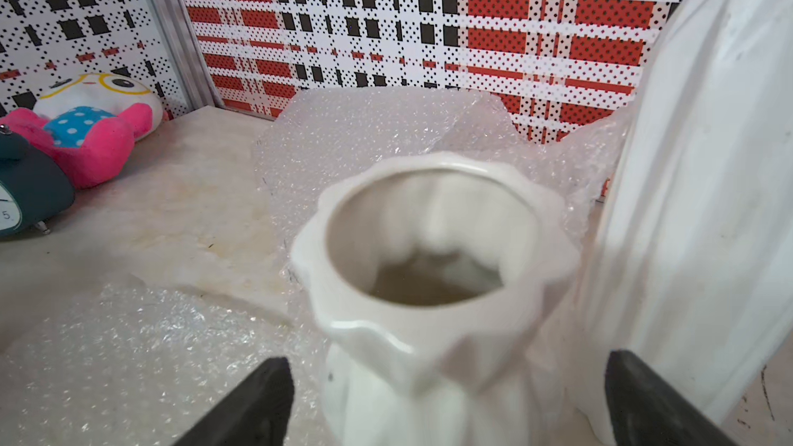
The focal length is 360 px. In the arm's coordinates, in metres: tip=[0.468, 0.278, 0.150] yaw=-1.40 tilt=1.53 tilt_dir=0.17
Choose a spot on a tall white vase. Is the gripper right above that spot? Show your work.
Tall white vase: pixel (758, 144)
Where the gripper would land: below the picture
Error right in the picture ≈ 0.096 m
Error up in the picture ≈ 0.042 m
Picture right, in the arm's axes = (cos(yaw), sin(yaw)) = (cos(-1.40), sin(-1.40)) = (0.170, -0.985)
Picture up, in the arm's axes = (-sin(yaw), cos(yaw)) = (0.985, 0.170)
Move = error right × picture right + error up × picture up = 0.096 × (0.170, -0.985) + 0.042 × (0.985, 0.170) = (0.058, -0.087) m
Target = tip + move = (0.468, 0.278) + (0.058, -0.087) = (0.526, 0.191) m
Length of the move = √(0.058² + (-0.087)²) = 0.105 m
Lined up (within 0.02 m)? 0.105 ≥ 0.02, so no
